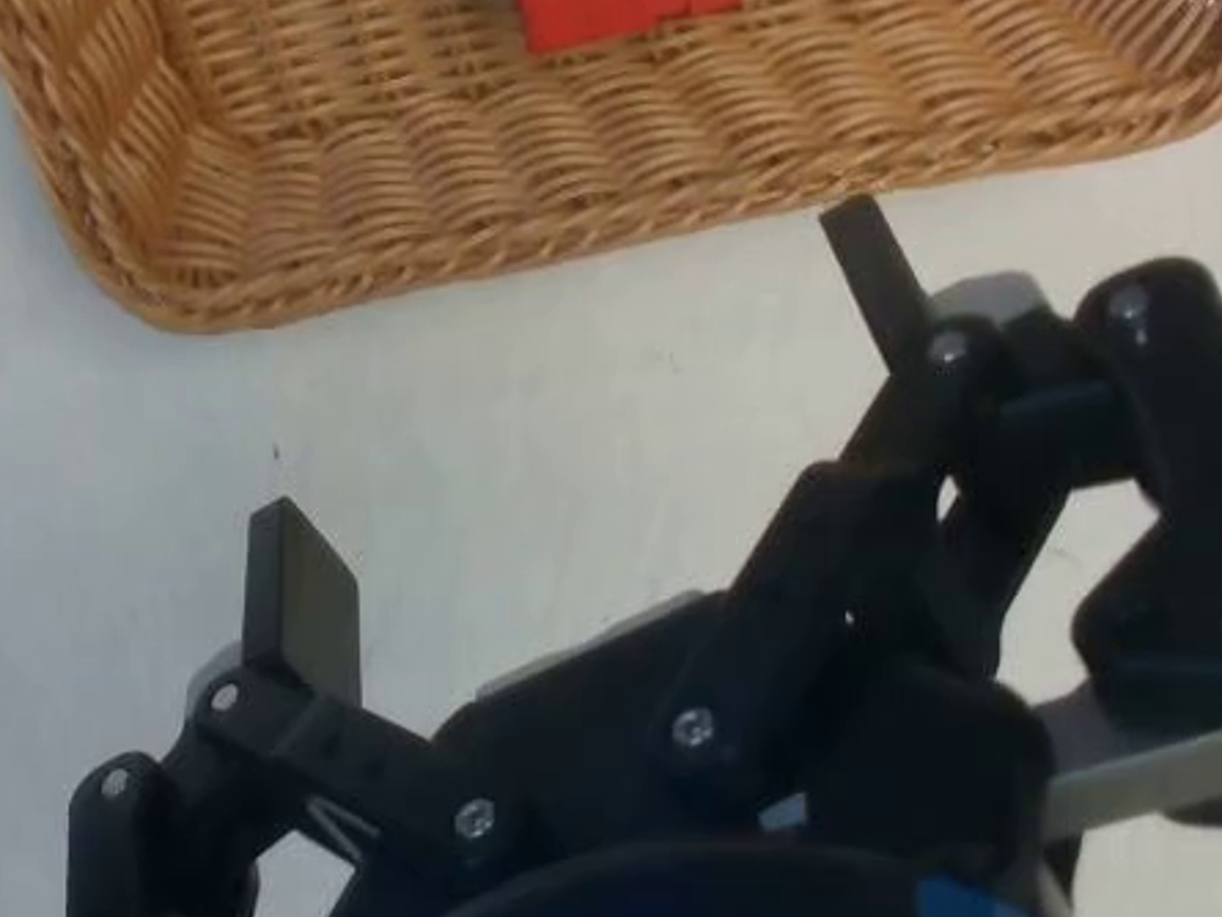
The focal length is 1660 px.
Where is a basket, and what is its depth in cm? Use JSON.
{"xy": [286, 127], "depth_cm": 45.6}
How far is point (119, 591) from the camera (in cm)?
56.3
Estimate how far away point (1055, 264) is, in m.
0.494
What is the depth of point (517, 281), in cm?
49.6
